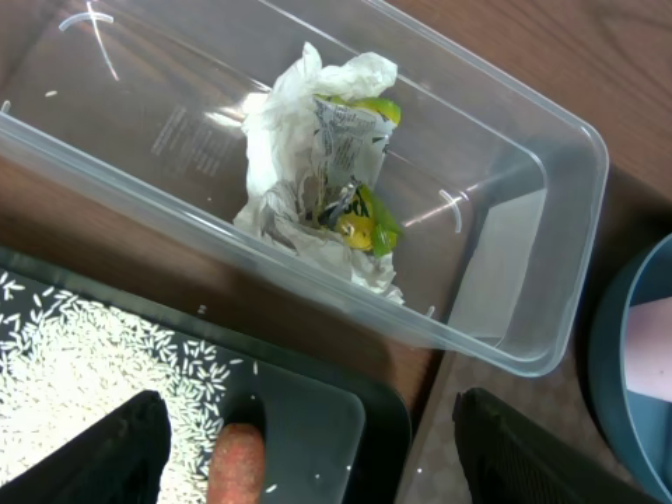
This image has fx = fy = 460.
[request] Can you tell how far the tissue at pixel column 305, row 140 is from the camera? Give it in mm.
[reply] 241 millimeters.
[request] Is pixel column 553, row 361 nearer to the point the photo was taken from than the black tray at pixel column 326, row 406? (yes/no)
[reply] Yes.
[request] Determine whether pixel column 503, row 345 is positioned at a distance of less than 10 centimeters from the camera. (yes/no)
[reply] No.
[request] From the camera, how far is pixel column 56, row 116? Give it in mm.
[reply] 250 millimeters.
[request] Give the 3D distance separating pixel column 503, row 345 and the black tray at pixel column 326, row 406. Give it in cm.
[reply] 10.3 centimeters.
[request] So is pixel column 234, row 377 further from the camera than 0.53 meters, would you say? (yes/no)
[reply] No.
